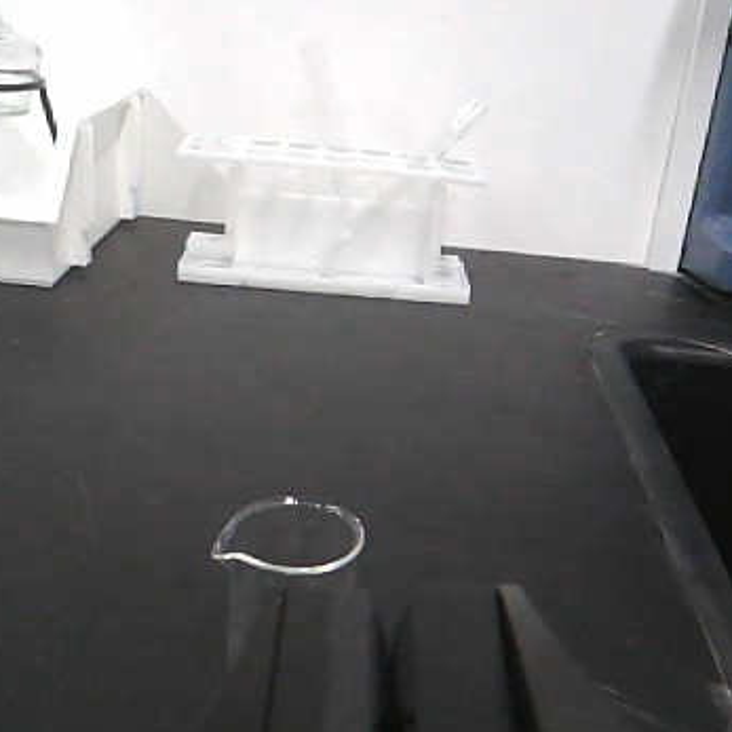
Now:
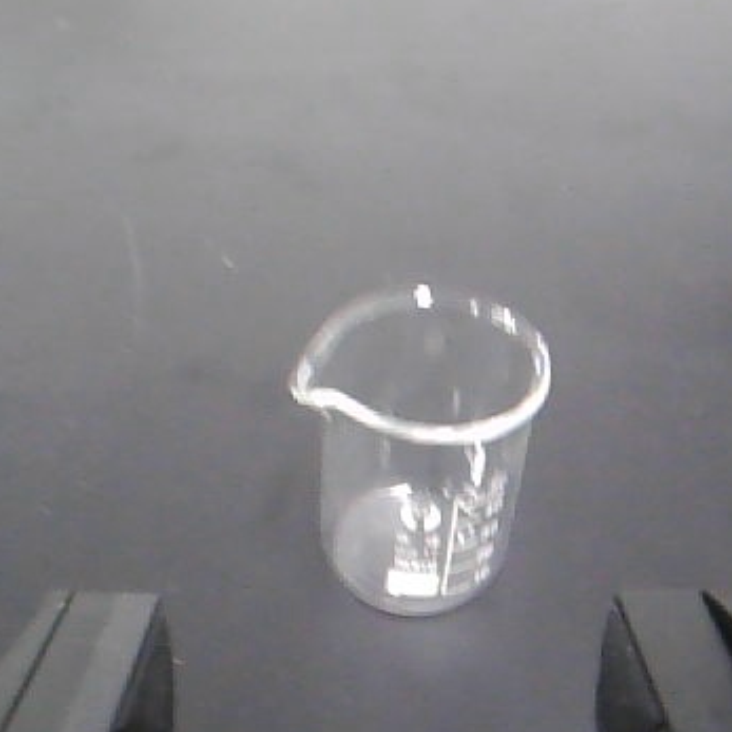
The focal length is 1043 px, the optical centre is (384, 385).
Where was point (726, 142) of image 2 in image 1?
[503, 413]
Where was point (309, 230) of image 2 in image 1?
[210, 478]
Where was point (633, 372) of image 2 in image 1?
[434, 560]
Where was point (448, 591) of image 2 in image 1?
hidden
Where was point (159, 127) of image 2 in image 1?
[96, 411]
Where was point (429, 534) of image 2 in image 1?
hidden
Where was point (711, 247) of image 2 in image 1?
[490, 482]
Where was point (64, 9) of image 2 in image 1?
[16, 329]
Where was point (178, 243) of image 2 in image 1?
[116, 489]
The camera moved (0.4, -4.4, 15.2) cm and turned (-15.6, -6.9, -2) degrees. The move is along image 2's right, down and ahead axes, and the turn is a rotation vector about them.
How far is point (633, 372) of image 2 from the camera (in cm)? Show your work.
Same point in image 1: (434, 560)
Lens distortion: small
With the camera's turn undone = (434, 560) rotated by (15.6, 6.9, 2) degrees = (560, 278)
Disparity in y = 278 − 372 = -94 px
Pixels from centre = 278 − 385 = -107 px
Depth = (focal length × move down − pixels from centre × move ahead) ÷ disparity = (1043 × (-4.4) − (-107) × 15.2) ÷ (-94) = (-4589.2 − (-1626.4)) ÷ (-94) = -2962.8 ÷ (-94) = 31.5 cm
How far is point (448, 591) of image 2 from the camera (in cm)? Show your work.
Same point in image 1: hidden, so can't triangulate
Depth ≈ 23.4 cm
